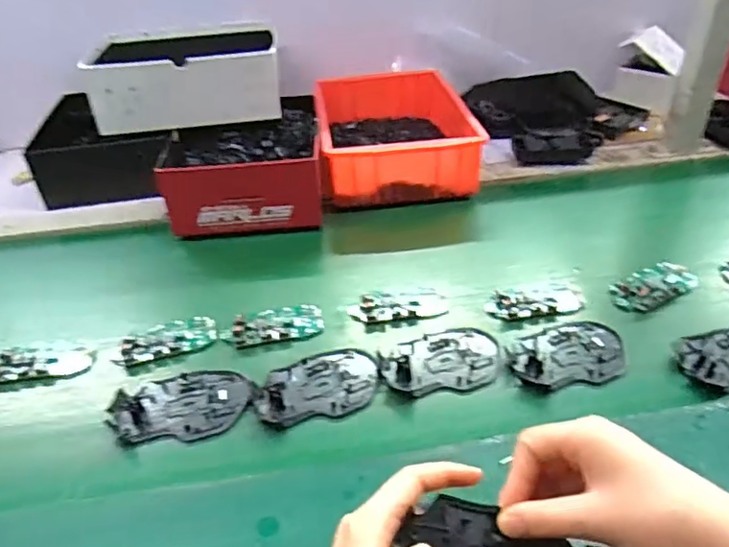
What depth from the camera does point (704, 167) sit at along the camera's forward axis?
2.676 feet

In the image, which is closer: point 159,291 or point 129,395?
point 129,395

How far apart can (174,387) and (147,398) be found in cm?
2.4

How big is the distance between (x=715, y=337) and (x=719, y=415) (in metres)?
0.107

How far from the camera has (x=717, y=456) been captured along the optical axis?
436 millimetres

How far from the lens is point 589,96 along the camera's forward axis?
915 mm

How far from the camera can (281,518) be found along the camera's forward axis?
1.348 feet

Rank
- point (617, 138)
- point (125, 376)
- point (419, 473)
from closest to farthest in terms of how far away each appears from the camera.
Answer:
point (419, 473), point (125, 376), point (617, 138)

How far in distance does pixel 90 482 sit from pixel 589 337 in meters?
0.453

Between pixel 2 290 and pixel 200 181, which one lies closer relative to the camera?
pixel 200 181

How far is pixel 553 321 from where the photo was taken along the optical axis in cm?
57.5

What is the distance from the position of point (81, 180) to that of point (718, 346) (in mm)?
810

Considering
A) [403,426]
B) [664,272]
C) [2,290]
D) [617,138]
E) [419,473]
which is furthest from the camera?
[617,138]

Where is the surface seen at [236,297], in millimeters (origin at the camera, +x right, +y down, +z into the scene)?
(-166, 32, 740)

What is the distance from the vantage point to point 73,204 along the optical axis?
0.807 metres

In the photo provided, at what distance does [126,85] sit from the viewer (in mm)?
717

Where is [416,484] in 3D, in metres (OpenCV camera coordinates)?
(0.030, 0.122, 0.330)

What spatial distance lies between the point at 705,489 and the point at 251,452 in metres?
0.316

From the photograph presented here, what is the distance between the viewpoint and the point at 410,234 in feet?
2.701

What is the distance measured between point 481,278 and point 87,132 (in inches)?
22.62

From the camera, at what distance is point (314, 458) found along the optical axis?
454mm

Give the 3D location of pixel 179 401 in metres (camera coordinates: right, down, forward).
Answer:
(-0.163, 0.113, 0.502)

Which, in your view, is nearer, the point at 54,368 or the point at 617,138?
the point at 54,368
